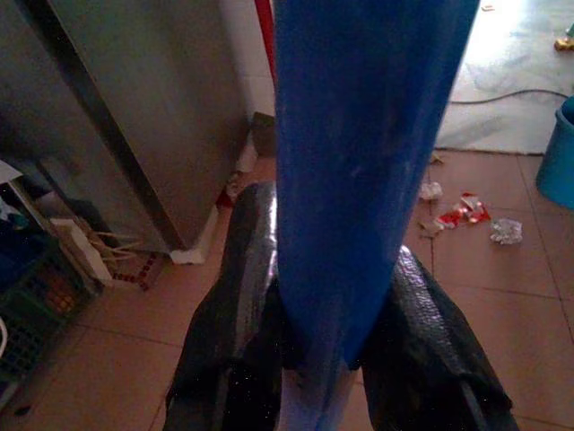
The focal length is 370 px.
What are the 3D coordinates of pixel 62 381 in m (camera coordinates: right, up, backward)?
(-0.536, -0.394, -0.851)

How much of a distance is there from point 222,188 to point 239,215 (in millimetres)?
1157

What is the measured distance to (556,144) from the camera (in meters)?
0.990

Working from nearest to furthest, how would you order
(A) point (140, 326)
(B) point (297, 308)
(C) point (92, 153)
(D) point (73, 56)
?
(B) point (297, 308)
(D) point (73, 56)
(C) point (92, 153)
(A) point (140, 326)

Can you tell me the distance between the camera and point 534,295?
34.22 inches

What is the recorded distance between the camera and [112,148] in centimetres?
72.4

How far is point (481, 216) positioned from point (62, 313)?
1.130 m

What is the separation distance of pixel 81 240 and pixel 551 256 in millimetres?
1184

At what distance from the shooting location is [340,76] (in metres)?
0.047

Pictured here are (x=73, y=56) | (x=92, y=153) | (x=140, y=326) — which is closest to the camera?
(x=73, y=56)

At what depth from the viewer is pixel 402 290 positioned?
2.54 inches

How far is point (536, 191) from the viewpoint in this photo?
43.01 inches

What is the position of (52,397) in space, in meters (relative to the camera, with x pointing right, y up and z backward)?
(-0.544, -0.420, -0.829)

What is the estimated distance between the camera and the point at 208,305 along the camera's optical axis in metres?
0.062

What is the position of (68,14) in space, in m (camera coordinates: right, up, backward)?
(-0.349, 0.313, -0.572)

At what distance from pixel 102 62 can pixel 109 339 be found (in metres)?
0.651

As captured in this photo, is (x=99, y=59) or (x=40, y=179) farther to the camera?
(x=40, y=179)

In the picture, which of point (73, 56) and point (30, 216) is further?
point (30, 216)

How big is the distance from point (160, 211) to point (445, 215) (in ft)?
2.548

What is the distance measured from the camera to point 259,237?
0.235 feet

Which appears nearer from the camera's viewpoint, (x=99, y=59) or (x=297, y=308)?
(x=297, y=308)

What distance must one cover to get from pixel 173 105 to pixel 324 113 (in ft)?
2.899

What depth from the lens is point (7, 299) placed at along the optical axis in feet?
2.417
